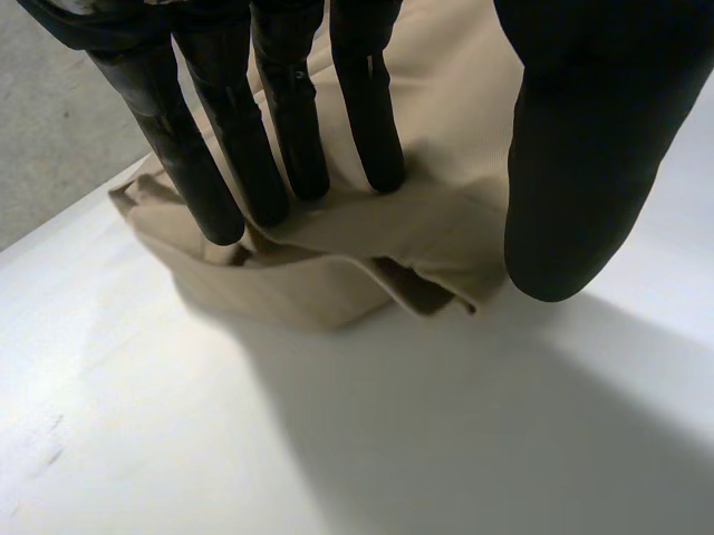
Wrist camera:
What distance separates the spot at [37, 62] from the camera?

57.7 cm

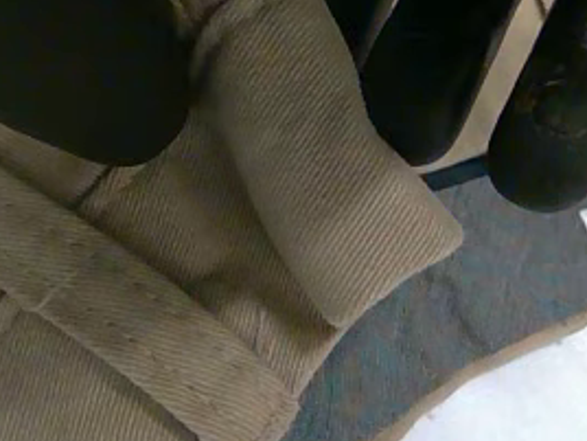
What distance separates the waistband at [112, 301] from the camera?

11.2 cm

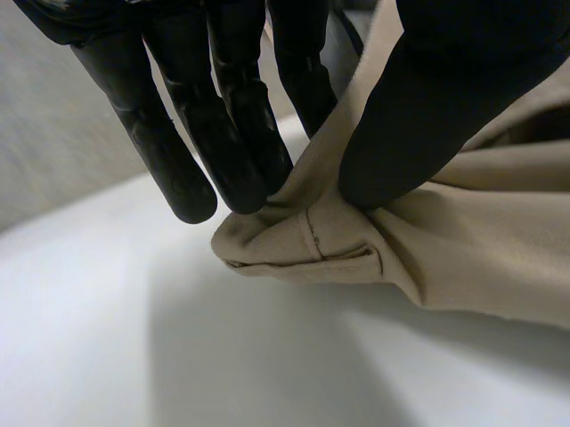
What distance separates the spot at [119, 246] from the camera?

27.0 cm

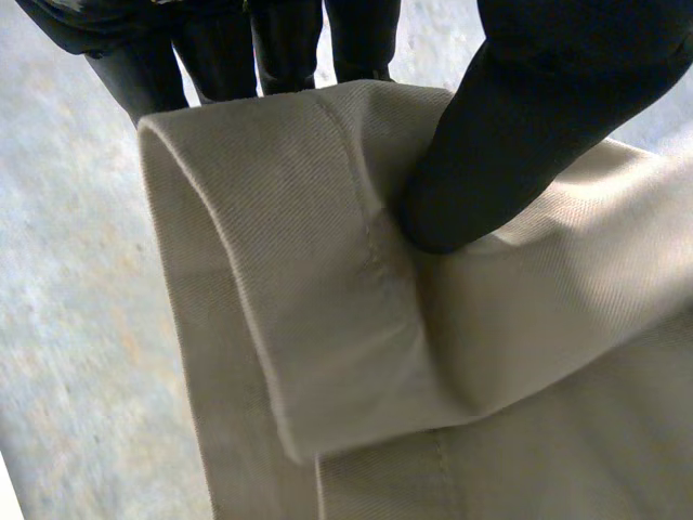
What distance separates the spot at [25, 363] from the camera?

68.3 cm

